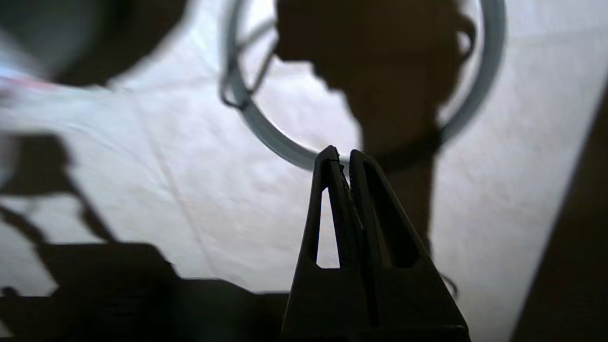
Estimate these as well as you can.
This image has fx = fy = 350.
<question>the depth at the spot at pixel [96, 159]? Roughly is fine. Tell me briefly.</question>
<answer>Approximately 41 cm.</answer>
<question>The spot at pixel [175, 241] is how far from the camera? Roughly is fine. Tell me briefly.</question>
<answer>Roughly 49 cm.</answer>
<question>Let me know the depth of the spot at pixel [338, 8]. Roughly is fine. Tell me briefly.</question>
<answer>30 cm.</answer>
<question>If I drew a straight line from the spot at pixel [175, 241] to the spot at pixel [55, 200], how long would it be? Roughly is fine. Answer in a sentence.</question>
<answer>My estimate is 15 cm.</answer>
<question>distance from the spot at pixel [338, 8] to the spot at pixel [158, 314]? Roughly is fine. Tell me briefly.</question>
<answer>Somewhere around 45 cm.</answer>
